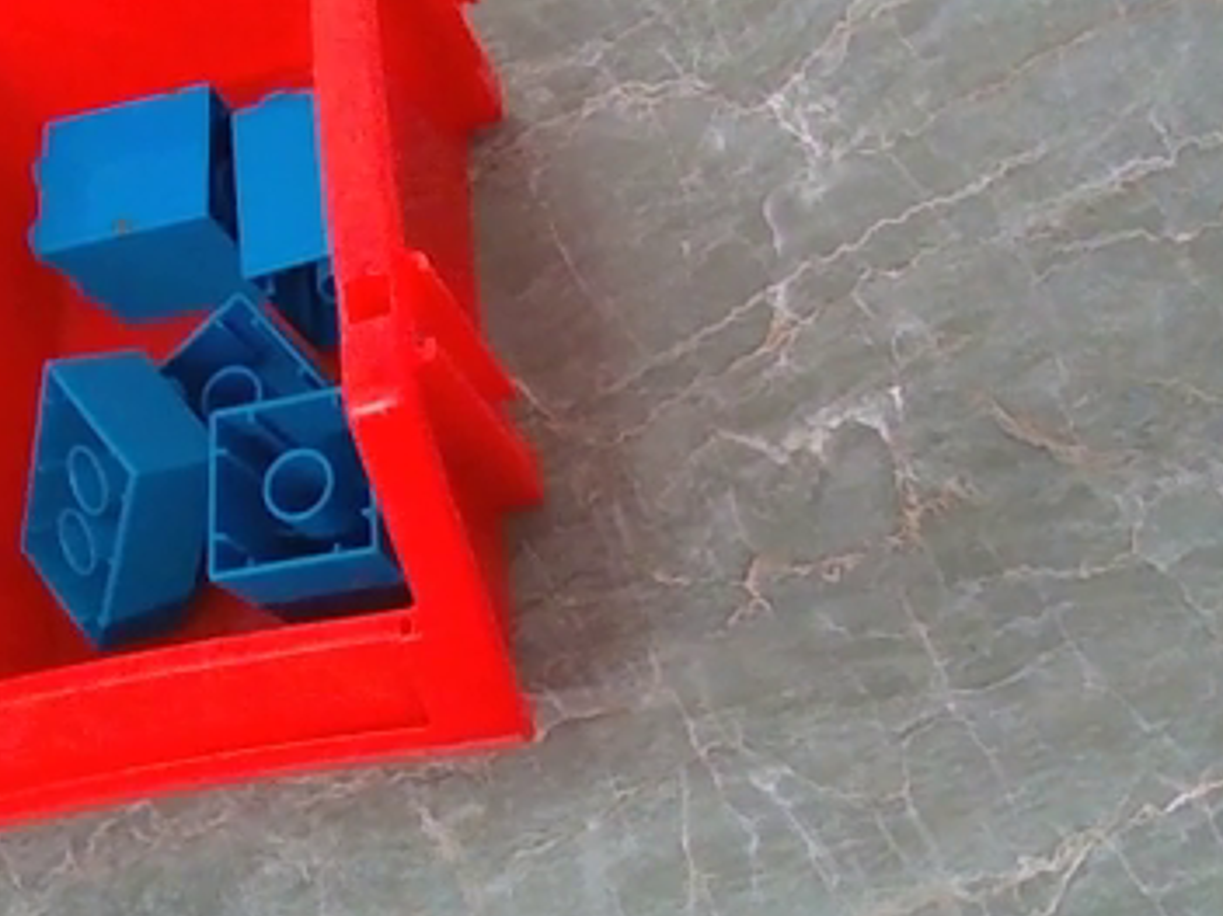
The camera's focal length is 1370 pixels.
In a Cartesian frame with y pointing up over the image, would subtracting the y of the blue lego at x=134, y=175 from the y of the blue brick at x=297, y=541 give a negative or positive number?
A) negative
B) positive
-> A)
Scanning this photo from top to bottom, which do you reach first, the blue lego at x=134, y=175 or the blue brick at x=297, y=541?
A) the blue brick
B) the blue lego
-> B)
